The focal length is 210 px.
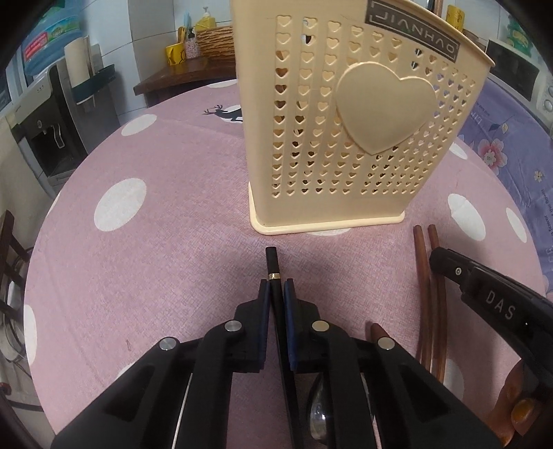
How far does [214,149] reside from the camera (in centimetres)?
21.3

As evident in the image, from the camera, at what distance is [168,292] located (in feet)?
0.412

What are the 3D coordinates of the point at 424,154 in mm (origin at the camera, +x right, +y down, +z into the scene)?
(92, -48, 102)

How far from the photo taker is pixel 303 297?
12.8 centimetres

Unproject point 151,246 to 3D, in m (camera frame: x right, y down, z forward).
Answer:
(-0.098, 0.012, 0.145)

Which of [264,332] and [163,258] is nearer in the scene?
[264,332]

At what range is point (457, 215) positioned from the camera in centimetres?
17.3

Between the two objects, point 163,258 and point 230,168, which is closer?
point 163,258

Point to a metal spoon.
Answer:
[318,411]

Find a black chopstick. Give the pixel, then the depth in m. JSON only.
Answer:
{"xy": [273, 266], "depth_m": 0.133}

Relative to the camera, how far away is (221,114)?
0.266 meters

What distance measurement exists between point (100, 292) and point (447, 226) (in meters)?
0.320

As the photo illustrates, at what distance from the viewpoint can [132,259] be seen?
137 mm

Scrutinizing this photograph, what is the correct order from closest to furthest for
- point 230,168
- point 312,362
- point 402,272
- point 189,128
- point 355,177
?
point 312,362
point 355,177
point 402,272
point 230,168
point 189,128

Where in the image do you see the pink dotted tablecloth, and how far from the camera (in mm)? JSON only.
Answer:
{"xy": [138, 259], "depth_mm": 138}

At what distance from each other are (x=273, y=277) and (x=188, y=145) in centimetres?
18.7

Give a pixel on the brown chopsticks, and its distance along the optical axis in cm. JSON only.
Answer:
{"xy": [432, 294], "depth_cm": 12.3}

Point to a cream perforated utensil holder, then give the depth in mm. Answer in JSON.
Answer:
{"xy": [349, 138], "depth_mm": 92}

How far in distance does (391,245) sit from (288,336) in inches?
4.56

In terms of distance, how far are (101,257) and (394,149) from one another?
232 millimetres

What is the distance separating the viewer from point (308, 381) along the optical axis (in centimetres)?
9.8

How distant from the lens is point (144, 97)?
57.4cm

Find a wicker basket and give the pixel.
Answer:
(216,40)
